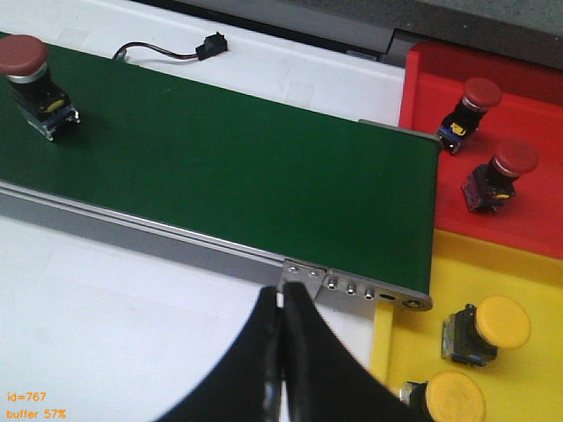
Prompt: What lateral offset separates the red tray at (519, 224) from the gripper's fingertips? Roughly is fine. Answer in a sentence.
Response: To line the gripper up with the red tray at (519, 224), it needs to move 233 millimeters to the right.

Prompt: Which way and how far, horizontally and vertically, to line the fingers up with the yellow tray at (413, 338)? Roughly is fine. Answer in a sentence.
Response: Pointing the fingers straight at the yellow tray at (413, 338) calls for a shift of 110 millimeters to the right and 168 millimeters down.

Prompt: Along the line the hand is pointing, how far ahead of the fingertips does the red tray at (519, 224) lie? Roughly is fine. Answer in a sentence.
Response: The gripper's remaining advance to be level with the red tray at (519, 224) is 301 millimeters.

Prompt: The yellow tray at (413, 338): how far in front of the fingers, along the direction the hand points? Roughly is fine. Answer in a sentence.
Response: The remaining forward travel before the fingers are even with the yellow tray at (413, 338) is 207 millimeters.

